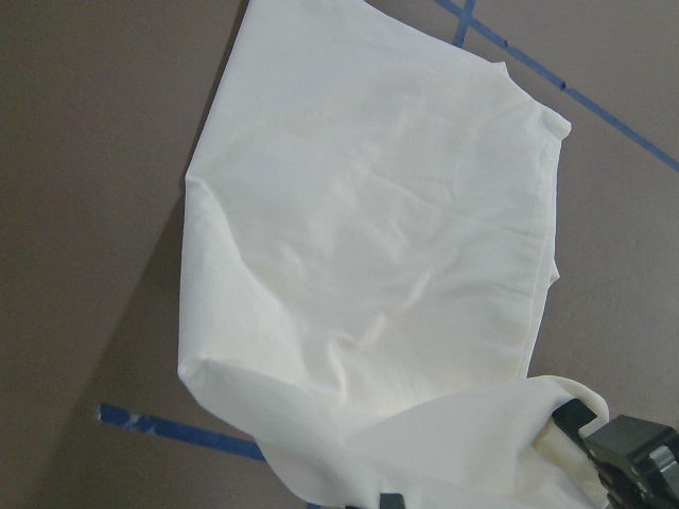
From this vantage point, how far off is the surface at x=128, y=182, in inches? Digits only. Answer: 12.5
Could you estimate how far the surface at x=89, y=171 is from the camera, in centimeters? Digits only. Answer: 30.9
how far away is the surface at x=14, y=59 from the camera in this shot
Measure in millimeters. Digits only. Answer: 297
